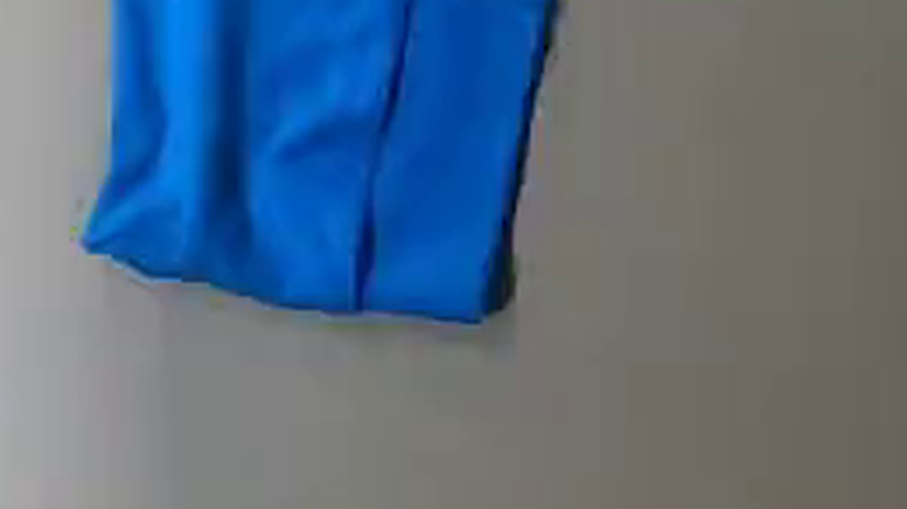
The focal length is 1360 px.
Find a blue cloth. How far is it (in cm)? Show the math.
Pixel: (322, 88)
Opposite edges: (118, 55), (531, 99)
Size in pixels = √((531 − 118)² + (99 − 55)²) = 415 px
Physical size ≈ 16.8 cm
Depth = focal length × physical size ÷ size in pixels = 1360 × 16.8 ÷ 415 = 55.1 cm
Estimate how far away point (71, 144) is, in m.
0.563
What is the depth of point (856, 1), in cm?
54.3
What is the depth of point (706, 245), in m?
0.562
